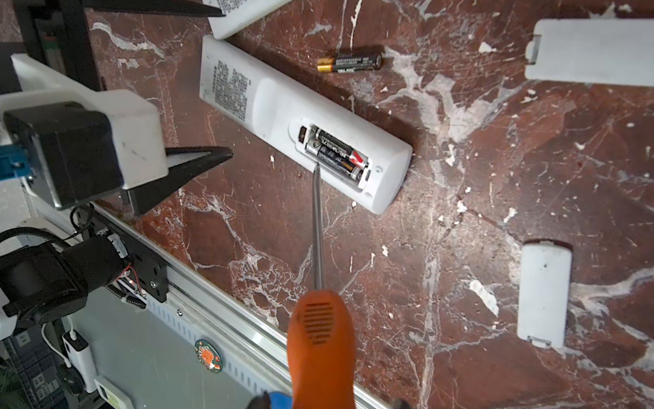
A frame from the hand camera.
The range from the camera to the screwdriver seen at 318,324 is 9.8 cm.
Measured point to point, the spot at 337,28 and the screwdriver seen at 318,324 are 19.4 cm apart.
When the spot at 107,327 and the spot at 54,166 are compared by distance to the camera, the closer is the spot at 54,166.
Between the spot at 2,200 and the spot at 215,116, the one that comes first in depth is the spot at 215,116.
